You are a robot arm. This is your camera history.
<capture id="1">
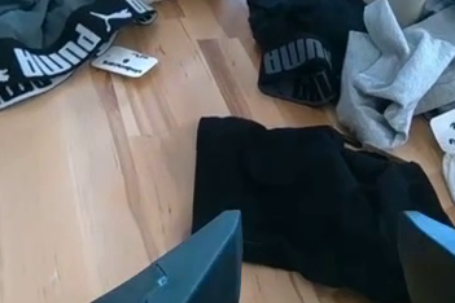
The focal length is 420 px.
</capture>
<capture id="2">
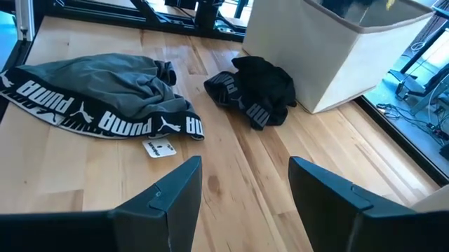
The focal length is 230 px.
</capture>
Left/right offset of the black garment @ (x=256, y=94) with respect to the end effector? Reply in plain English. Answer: Relative to the jaws, the side-to-side position of the black garment @ (x=256, y=94) is 4.3 cm right.
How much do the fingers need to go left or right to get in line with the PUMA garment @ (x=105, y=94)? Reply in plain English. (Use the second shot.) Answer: The lateral shift required before the jaws line up with the PUMA garment @ (x=105, y=94) is 18.3 cm left.
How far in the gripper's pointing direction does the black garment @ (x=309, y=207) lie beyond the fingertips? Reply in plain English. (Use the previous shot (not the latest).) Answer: The gripper's remaining advance to be level with the black garment @ (x=309, y=207) is 15.9 cm.
